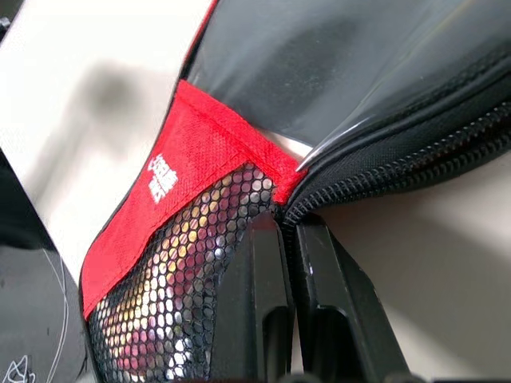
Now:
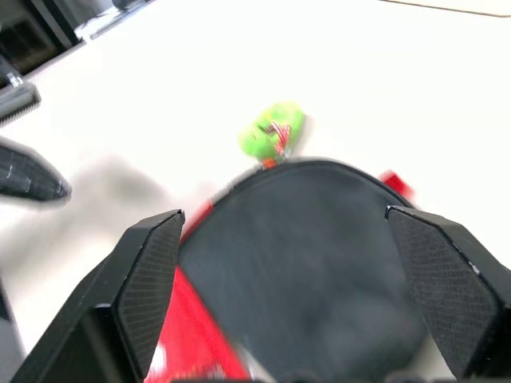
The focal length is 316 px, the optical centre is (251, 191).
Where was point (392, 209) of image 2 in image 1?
on the gripper
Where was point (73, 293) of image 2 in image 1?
on the gripper
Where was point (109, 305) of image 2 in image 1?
on the gripper
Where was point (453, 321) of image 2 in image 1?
on the gripper
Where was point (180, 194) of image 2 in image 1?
[172, 33]
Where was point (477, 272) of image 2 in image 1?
on the gripper
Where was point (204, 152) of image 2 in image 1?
out of view
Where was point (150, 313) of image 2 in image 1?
on the gripper
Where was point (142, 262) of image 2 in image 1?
on the gripper
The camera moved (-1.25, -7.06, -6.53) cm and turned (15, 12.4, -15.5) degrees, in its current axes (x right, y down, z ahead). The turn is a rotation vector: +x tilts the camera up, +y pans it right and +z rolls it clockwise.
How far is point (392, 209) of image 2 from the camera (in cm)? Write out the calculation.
In image 1: it moves with the camera, so can't triangulate
Depth by eye ≈ 10.5 cm
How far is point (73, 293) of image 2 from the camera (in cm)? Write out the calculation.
In image 1: it moves with the camera, so can't triangulate
Depth by eye ≈ 6.3 cm
